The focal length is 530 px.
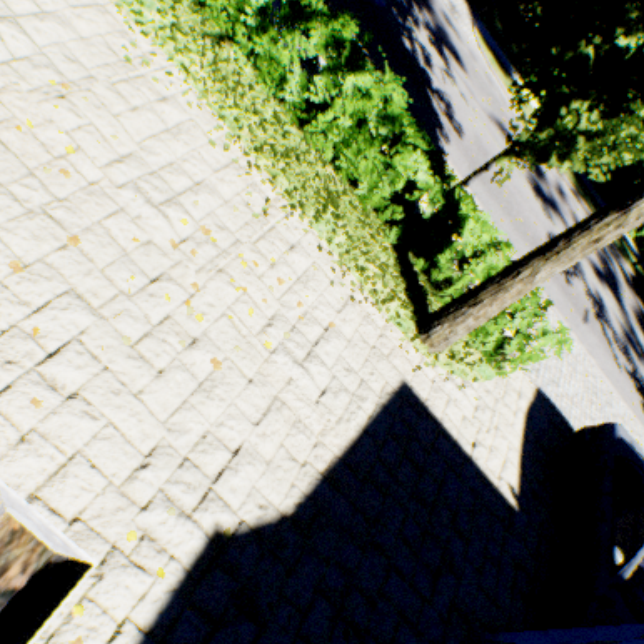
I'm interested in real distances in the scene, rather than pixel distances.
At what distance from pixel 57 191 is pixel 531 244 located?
12484mm

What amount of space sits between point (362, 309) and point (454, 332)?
1592 millimetres

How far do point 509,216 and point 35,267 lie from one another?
1250cm

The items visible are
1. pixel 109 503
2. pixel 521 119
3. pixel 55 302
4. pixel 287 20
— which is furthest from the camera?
pixel 521 119

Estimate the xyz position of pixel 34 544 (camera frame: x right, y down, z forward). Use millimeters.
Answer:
(-621, 483, 1088)

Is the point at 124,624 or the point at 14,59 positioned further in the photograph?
the point at 14,59

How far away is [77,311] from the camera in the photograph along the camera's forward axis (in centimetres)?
503

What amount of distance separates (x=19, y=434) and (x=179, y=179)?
3.81 m

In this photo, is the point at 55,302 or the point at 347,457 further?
the point at 347,457

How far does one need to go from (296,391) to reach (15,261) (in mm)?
3239

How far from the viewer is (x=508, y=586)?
7.44 metres

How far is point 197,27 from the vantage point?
8.66m

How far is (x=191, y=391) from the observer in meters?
5.44

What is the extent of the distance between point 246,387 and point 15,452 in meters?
2.46

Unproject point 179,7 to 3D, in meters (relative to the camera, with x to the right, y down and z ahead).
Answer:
(-2.15, -4.65, 8.58)

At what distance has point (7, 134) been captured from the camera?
17.9 feet

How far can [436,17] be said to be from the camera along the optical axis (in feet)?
59.8

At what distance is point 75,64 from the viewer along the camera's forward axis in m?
6.56

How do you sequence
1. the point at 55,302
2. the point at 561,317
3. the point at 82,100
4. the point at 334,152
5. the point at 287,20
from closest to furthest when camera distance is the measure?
the point at 55,302, the point at 82,100, the point at 287,20, the point at 334,152, the point at 561,317

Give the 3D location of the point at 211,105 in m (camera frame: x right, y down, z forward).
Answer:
(-1.57, -2.99, 7.91)

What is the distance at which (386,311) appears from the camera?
338 inches

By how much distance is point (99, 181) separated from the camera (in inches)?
235

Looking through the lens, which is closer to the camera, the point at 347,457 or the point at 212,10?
the point at 347,457
